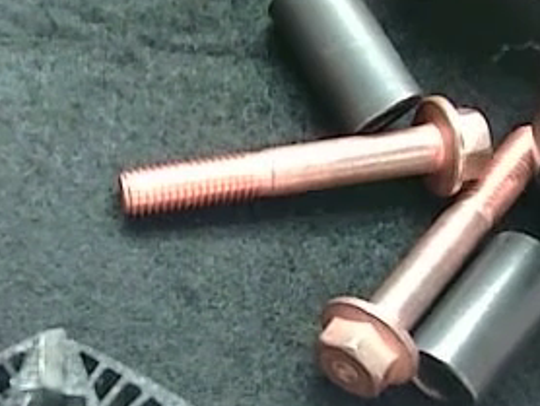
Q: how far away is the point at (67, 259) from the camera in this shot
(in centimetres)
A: 16.8 cm
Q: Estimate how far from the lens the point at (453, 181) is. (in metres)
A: 0.188 m
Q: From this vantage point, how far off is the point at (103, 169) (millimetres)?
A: 177 mm
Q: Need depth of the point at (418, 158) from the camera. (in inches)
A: 7.4 in
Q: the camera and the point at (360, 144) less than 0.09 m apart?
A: nope
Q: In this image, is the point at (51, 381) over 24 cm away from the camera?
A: nope
